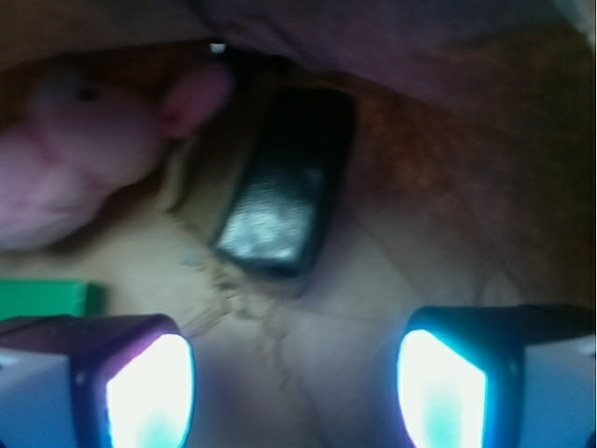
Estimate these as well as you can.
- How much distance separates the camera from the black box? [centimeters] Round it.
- 9 cm
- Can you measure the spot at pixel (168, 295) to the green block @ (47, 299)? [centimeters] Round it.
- 4 cm
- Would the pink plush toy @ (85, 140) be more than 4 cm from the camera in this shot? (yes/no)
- yes
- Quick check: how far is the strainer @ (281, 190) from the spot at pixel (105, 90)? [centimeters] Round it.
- I'd need a view that shows the strainer, and this one doesn't.
